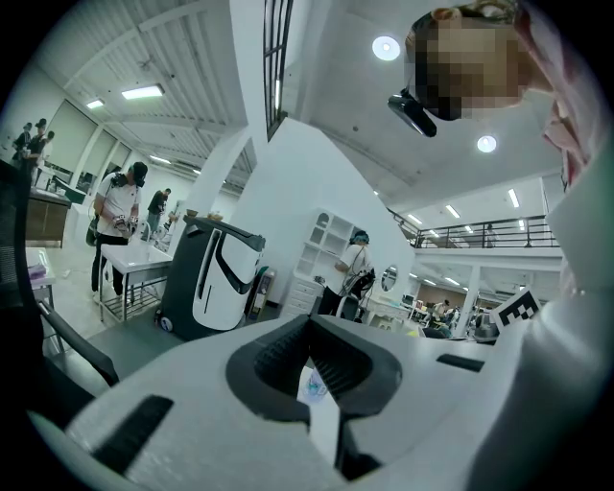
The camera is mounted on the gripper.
**What's nearer the camera in this picture, the spot at pixel (243, 256) or the spot at pixel (377, 131)?**
the spot at pixel (243, 256)

**Let me know the depth of the spot at pixel (381, 168). Use metres. No need to be exact.**
around 5.4m

**What is the distance between the camera and the spot at pixel (360, 315)? Use metres. No need to be exact.**
around 2.3m

**For this image, determine the depth of the spot at pixel (376, 126). Use metres. No need to be exact.**
around 3.7m

**Is the spot at pixel (424, 242) farther from the camera than the spot at pixel (209, 179), or is it the other way around?**
the spot at pixel (424, 242)

